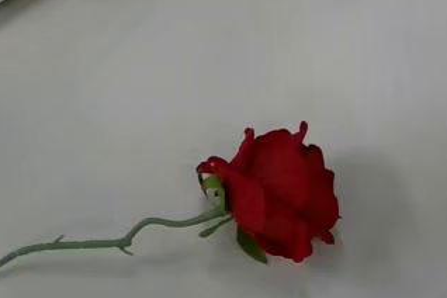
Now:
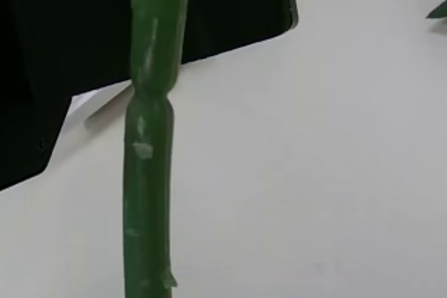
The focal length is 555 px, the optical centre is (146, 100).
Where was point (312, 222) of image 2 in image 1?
[193, 113]
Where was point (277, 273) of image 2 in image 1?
[158, 157]
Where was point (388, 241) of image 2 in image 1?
[257, 129]
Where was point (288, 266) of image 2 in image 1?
[169, 151]
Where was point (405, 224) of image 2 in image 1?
[272, 115]
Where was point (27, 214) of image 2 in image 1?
out of view
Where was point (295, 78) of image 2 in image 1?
out of view
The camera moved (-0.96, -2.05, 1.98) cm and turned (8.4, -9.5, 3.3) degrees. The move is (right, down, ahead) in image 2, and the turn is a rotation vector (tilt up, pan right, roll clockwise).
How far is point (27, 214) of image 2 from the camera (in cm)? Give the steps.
Match in image 1: out of view, so can't triangulate
Depth by eye ≈ 65.3 cm
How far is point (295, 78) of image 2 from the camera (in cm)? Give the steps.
Match in image 1: out of view, so can't triangulate
Depth by eye ≈ 52.0 cm
